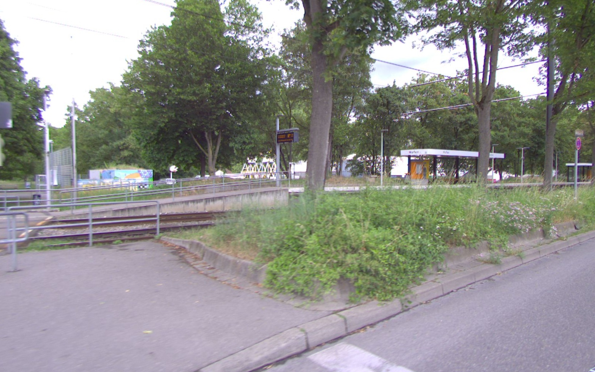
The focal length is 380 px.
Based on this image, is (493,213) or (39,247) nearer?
(493,213)

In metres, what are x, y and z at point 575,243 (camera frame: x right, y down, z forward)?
(6.70, 1.34, 9.18)

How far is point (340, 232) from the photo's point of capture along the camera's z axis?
5327 millimetres

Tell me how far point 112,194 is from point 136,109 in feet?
16.9

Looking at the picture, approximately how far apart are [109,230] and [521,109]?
2053 inches

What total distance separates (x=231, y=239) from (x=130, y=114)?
59.7ft

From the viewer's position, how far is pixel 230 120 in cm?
2193

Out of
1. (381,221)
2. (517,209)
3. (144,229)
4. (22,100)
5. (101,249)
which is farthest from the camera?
(22,100)

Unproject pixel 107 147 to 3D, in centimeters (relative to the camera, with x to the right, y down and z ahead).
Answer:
(-2457, -478, 4900)

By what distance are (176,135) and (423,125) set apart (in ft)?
74.3

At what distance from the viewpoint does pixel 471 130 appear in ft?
128

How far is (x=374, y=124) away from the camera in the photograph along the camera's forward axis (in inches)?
1452

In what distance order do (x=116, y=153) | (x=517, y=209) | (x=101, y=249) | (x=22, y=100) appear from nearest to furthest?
(x=101, y=249)
(x=517, y=209)
(x=22, y=100)
(x=116, y=153)

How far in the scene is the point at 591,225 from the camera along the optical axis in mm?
11065

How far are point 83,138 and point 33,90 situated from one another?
28853mm

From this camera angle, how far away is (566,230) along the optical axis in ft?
33.8

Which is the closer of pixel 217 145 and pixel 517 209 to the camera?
pixel 517 209

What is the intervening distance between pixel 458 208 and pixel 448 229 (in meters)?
0.92

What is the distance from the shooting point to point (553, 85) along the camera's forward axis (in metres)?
19.1

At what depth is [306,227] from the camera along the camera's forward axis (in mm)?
5304

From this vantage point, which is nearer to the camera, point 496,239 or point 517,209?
point 496,239

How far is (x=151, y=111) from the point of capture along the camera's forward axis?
909 inches

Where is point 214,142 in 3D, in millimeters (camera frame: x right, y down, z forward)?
(-5198, -2636, 23749)
